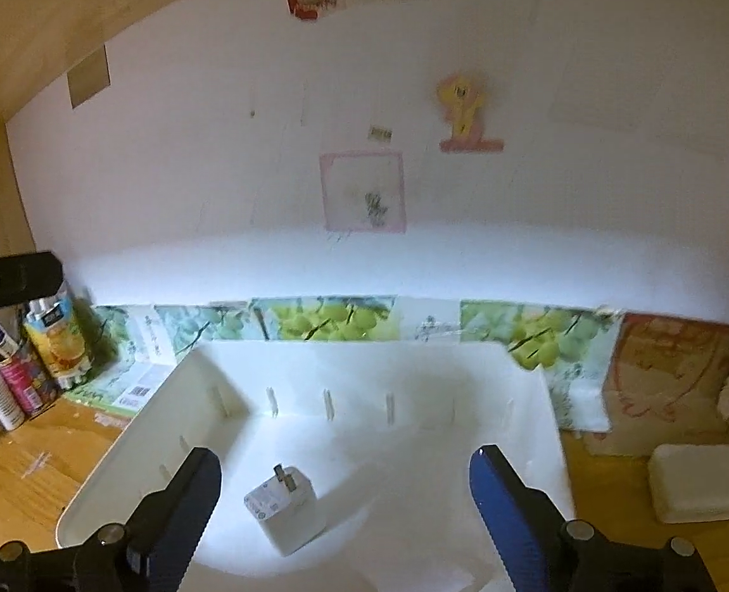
depth to the spot at (x=337, y=147)	0.309 meters
the spot at (x=99, y=308) to the spot at (x=60, y=415) straight line	0.167 meters
sensor-to-spot at (x=641, y=164) distance	0.243 meters
closest between the spot at (x=60, y=415) and the spot at (x=329, y=140)	The spot at (x=329, y=140)
the spot at (x=216, y=529) depth from viewpoint	0.251 meters
distance from camera to the spot at (x=99, y=308)	0.477 meters
